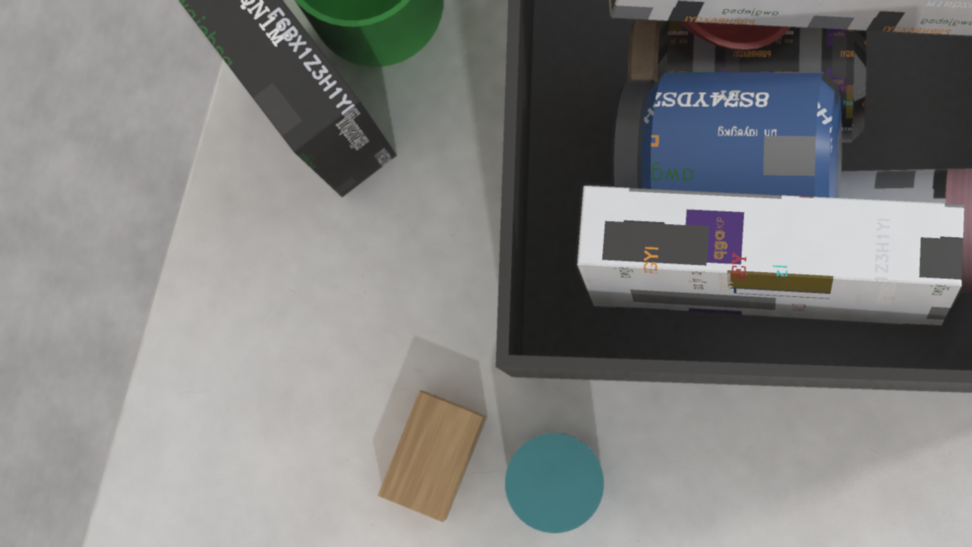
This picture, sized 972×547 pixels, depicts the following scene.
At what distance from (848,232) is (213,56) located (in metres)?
1.26

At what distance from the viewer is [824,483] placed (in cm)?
103.2

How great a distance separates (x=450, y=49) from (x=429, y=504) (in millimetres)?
256

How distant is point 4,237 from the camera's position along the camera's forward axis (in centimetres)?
195.0

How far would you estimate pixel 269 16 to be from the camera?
2.882 ft

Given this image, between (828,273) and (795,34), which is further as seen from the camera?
(795,34)

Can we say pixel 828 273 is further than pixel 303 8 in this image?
No

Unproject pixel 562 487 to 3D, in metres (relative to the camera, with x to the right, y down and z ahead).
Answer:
(0.040, 0.111, 0.973)

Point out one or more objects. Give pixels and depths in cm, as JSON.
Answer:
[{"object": "jar", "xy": [730, 134], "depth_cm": 86.2}, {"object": "cylinder", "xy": [554, 482], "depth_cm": 97.3}]

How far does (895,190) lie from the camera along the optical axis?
964mm

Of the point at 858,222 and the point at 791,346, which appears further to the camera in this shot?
the point at 791,346

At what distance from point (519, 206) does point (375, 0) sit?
0.20 metres

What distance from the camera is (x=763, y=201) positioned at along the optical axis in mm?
798

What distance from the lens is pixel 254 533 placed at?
3.426 ft

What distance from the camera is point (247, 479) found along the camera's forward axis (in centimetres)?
104.7

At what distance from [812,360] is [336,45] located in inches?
12.34

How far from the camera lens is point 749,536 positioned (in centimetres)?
103.1

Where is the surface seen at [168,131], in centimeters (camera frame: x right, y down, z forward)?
(-33.0, -14.8, 195.1)
